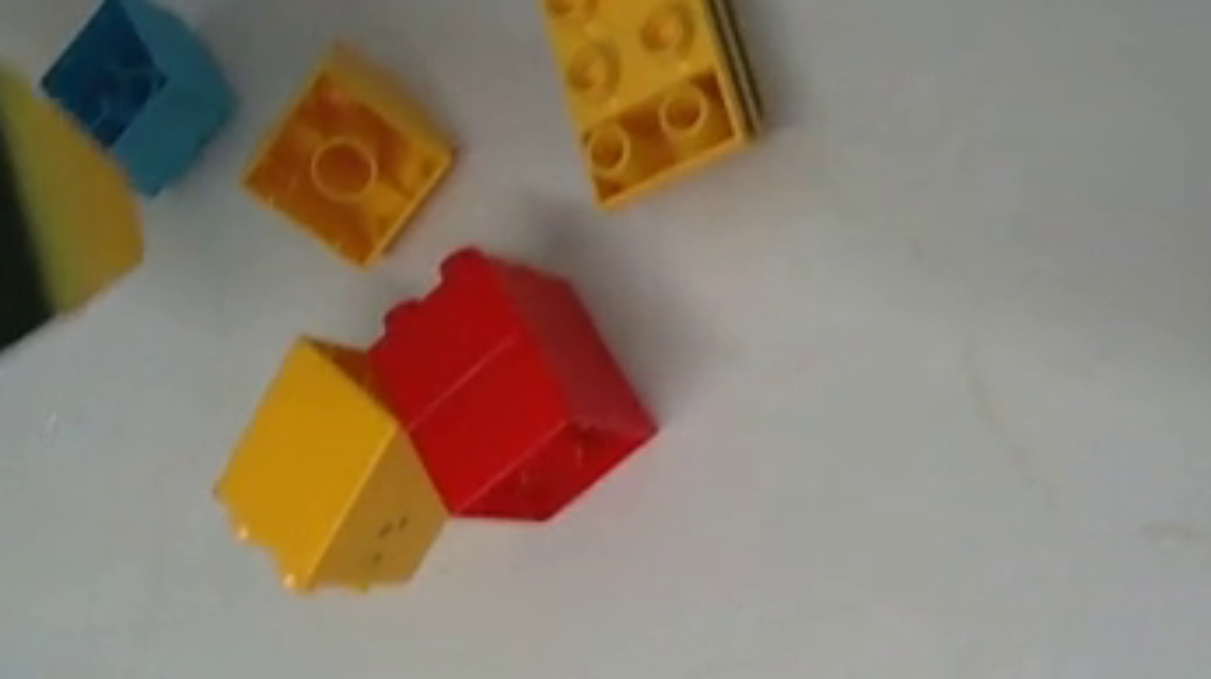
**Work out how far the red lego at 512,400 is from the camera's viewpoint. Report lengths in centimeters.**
Approximately 24.4 centimeters

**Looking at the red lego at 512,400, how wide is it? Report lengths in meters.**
Approximately 0.040 meters

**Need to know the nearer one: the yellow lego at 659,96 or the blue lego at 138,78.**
The yellow lego

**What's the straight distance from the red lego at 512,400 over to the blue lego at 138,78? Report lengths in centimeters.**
Approximately 14.6 centimeters

